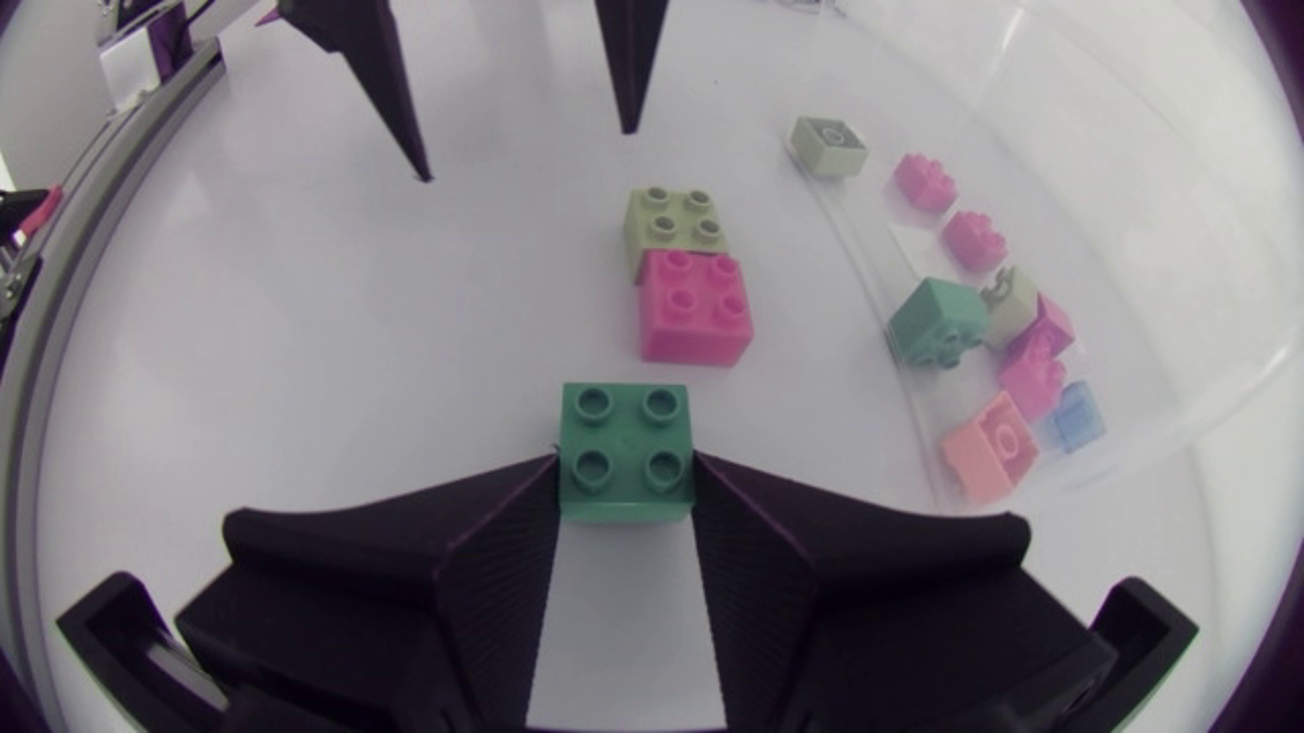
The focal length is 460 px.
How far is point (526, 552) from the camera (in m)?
0.07
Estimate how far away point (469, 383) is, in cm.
13.3
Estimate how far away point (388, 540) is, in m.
0.04
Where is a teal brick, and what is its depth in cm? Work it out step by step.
Pixel: (628, 436)
Opposite edges: (625, 383), (625, 520)
Apparent size = 520 − 383 = 137 px
Actual size ≈ 3.3 cm
Depth = focal length × actual size / apparent size = 460 × 3.3 / 137 = 11.1 cm
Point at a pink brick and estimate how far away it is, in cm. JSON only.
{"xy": [693, 306], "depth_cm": 13.5}
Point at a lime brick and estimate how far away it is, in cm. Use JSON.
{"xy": [673, 218], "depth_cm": 15.6}
